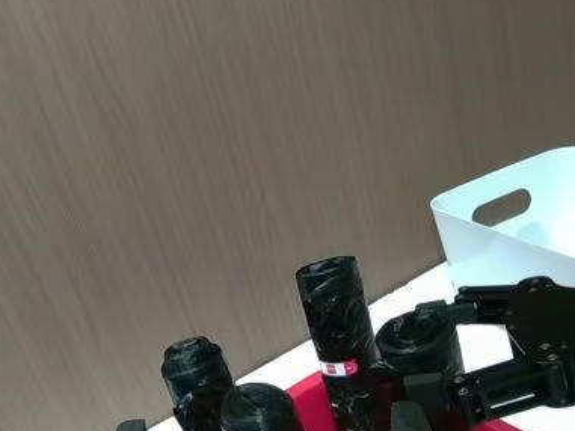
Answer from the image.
Give the depth of point [150, 82] relative to the camera. In cm, please. 53.8
What's the range from the camera to point [254, 32] (cm)? 58.3
Compare the depth of point [519, 14] and point [118, 95]. Which is farther? point [519, 14]
From this vantage point, how far off is point [433, 55] (cm)? 70.0
camera to point [381, 162] distance pls
In cm, please. 68.6
